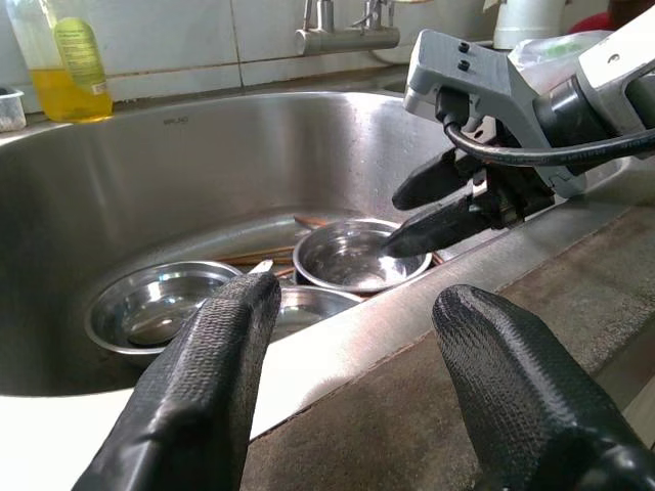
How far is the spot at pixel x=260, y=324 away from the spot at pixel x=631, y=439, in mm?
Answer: Roughly 67 millimetres in a straight line.
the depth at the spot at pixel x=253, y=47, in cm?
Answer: Somewhere near 59 centimetres.
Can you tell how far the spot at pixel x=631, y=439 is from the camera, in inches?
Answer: Roughly 2 inches from the viewpoint.
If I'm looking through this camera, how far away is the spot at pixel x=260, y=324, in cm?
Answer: About 9 centimetres.
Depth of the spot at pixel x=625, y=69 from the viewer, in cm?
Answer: About 18 centimetres from the camera.
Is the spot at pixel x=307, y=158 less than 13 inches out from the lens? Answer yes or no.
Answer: no
